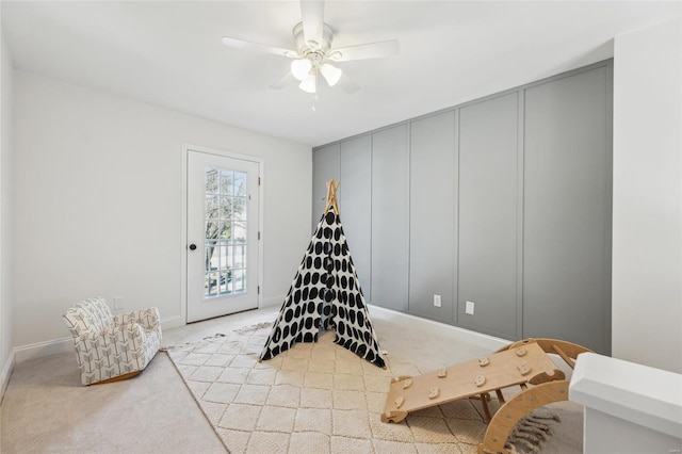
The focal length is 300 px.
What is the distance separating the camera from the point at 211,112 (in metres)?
3.31

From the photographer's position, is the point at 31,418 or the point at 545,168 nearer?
the point at 31,418

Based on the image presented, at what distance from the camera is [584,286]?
2.32 m

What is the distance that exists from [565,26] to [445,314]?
8.38 ft

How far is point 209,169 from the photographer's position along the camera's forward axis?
3.56m

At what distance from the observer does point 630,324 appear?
1874mm

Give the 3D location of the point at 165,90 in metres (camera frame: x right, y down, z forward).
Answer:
(-1.65, -1.29, 2.77)

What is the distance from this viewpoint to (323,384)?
2.14 meters

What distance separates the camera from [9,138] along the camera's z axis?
2.24m

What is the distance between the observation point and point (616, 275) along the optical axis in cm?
193

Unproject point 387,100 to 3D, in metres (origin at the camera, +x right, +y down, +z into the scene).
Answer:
(0.47, -1.27, 2.97)

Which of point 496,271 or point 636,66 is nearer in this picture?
point 636,66

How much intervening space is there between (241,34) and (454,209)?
240 centimetres

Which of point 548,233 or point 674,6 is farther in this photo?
point 548,233

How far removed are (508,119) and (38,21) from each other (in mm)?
3569

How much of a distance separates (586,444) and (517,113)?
8.68ft

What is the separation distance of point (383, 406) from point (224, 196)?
2.93 metres

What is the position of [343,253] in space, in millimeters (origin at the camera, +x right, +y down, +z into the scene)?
(25, 247, 2789)

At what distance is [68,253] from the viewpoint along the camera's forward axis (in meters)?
2.66

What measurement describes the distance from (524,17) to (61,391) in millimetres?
3872

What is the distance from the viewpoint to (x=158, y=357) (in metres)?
2.54
